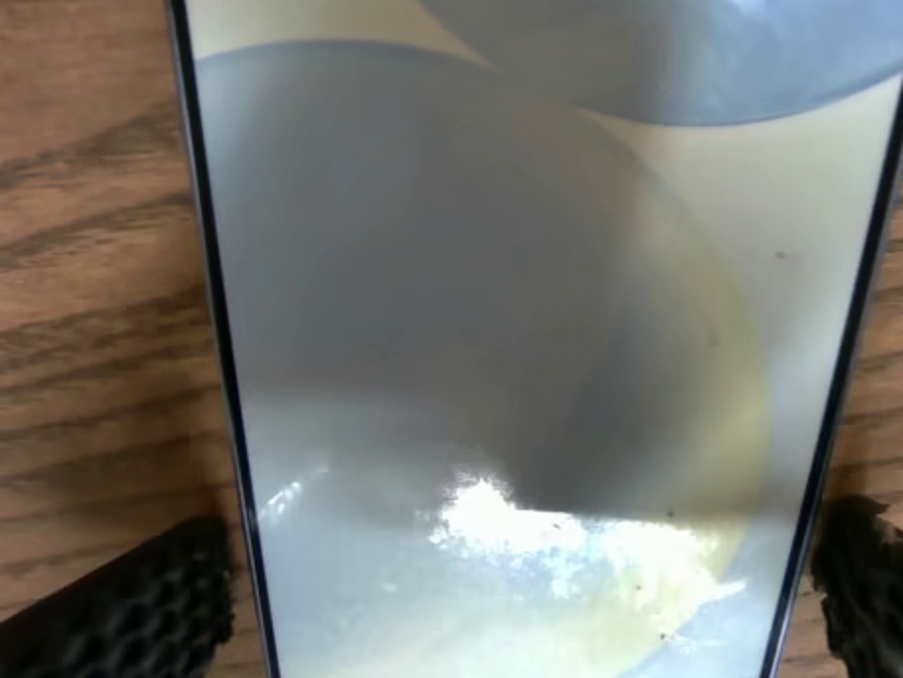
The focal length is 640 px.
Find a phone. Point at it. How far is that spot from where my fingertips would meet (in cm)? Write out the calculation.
Where the fingertips would meet: at (501, 550), depth: about 9.5 cm
Phone: at (548, 165), depth: about 6.8 cm
Forward = object depth - fingertip depth = 6.8 - 9.5 = -2.7 cm
Right of the fingertips: about 0.5 cm
Down from the fingertips: about -5.0 cm
Straight-line distance = sqrt(forward^2 + right^2 + down^2) = sqrt((-2.7)^2 + 0.5^2 + (-5.0)^2) = 5.7 cm
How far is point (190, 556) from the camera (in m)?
0.089
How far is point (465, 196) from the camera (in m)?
0.069
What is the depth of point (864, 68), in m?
0.063
